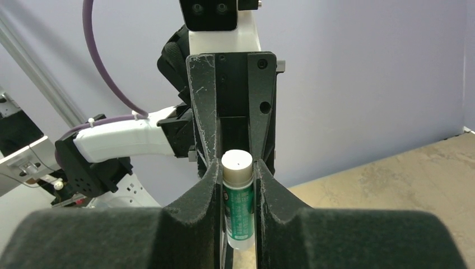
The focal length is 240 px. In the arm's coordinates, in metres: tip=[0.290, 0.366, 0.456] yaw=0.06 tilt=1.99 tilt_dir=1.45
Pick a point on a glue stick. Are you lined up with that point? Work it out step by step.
Glue stick: pixel (238, 189)
Where the gripper would land if it went straight down: (238, 180)
Gap right in the image ≈ 0.000 m
Gap up in the image ≈ -0.012 m
Image right, in the arm's axes = (cos(yaw), sin(yaw)) = (cos(0.06), sin(0.06)) = (0.998, 0.060)
Image up, in the arm's axes = (-sin(yaw), cos(yaw)) = (-0.060, 0.998)
Move = gap right × image right + gap up × image up = 0.000 × (0.998, 0.060) + (-0.012) × (-0.060, 0.998) = (0.001, -0.012) m
Target = tip + move = (0.290, 0.366) + (0.001, -0.012) = (0.291, 0.354) m
Distance to move = √(0.001² + (-0.012)²) = 0.012 m
Lined up (within 0.02 m)? 0.012 < 0.02, so yes
